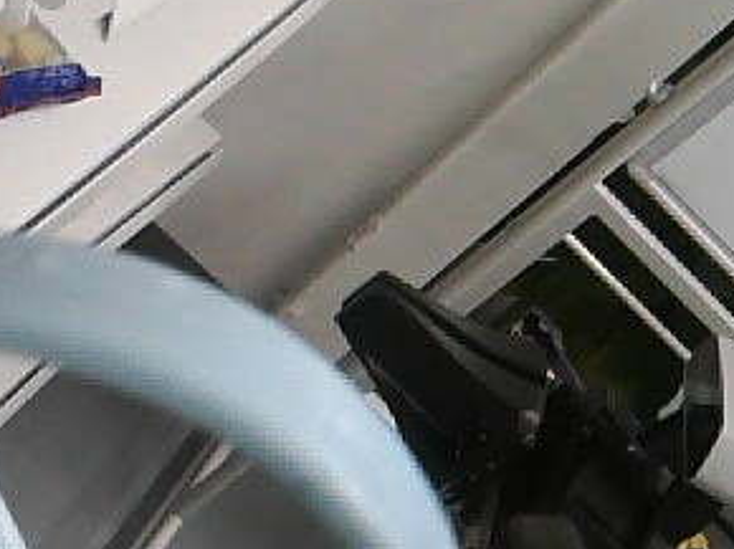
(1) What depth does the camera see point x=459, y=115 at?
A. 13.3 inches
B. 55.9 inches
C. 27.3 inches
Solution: B.
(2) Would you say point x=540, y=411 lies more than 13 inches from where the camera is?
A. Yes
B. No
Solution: A.
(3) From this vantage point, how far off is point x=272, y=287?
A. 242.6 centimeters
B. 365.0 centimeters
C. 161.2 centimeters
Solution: C.
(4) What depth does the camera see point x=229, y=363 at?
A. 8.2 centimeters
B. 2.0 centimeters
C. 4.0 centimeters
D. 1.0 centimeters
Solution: A.
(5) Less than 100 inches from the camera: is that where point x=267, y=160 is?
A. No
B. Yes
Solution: B.
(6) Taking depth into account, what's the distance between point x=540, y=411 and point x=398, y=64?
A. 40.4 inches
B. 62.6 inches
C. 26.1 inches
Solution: A.
